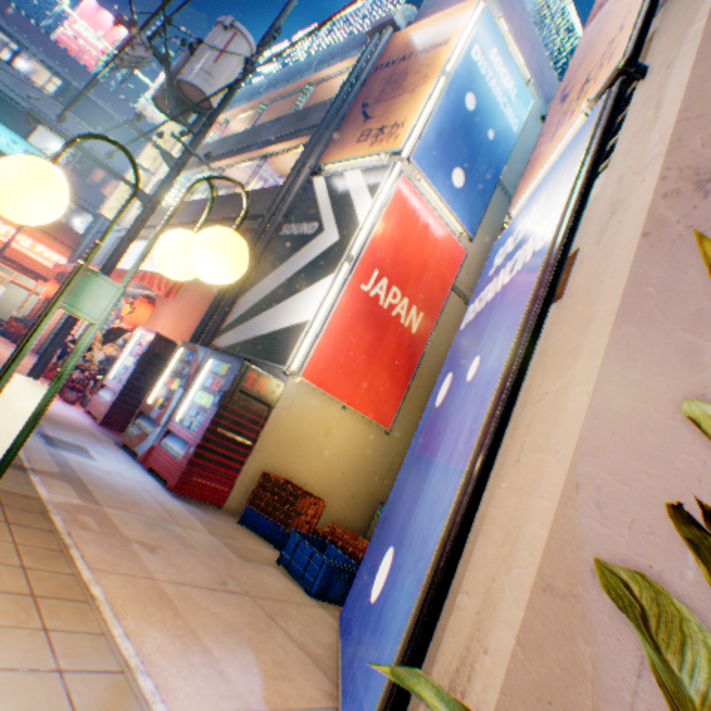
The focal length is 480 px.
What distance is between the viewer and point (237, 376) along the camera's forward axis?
7303 millimetres

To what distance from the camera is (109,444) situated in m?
8.24

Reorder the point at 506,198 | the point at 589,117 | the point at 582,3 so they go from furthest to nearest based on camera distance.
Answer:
the point at 582,3, the point at 506,198, the point at 589,117

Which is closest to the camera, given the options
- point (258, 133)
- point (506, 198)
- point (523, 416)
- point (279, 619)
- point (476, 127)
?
point (523, 416)

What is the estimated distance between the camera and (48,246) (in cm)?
2946

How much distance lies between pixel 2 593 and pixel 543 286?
11.4 feet

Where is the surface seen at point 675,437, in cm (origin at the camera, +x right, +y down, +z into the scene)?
(120, 30, 178)

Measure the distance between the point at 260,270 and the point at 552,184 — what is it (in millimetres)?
7232

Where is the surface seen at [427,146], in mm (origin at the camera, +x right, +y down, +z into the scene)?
(1432, -4182, 9092)

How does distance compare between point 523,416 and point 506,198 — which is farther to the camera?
point 506,198

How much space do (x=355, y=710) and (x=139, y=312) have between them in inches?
431

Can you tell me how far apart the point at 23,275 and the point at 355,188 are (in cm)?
2853

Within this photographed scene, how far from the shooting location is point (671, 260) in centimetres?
206

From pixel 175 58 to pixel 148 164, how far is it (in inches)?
2861

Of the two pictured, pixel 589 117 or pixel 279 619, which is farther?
pixel 279 619

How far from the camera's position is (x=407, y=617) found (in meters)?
2.50

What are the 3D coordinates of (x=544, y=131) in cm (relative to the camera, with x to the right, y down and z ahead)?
(237, -280, 562)

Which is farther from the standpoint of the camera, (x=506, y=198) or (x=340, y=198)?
(x=506, y=198)

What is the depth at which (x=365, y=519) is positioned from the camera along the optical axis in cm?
972

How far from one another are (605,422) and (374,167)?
8.04 meters

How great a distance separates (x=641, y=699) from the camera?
5.14 feet

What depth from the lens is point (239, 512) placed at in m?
7.72

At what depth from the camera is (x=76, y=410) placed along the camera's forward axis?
33.0ft
